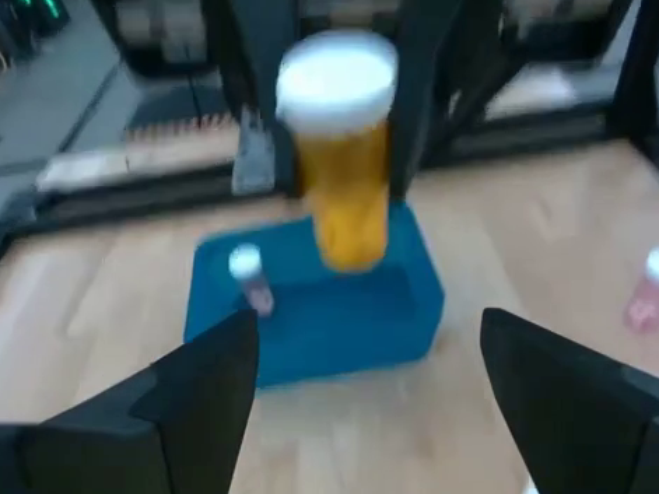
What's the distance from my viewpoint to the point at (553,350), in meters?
~0.080 meters
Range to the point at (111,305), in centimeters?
~44.3 centimeters
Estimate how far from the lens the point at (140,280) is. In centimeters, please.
~46.1 centimeters
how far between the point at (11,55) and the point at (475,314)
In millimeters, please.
~4550 millimeters
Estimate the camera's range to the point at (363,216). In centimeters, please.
~12.5 centimeters
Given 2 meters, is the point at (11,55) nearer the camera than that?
no
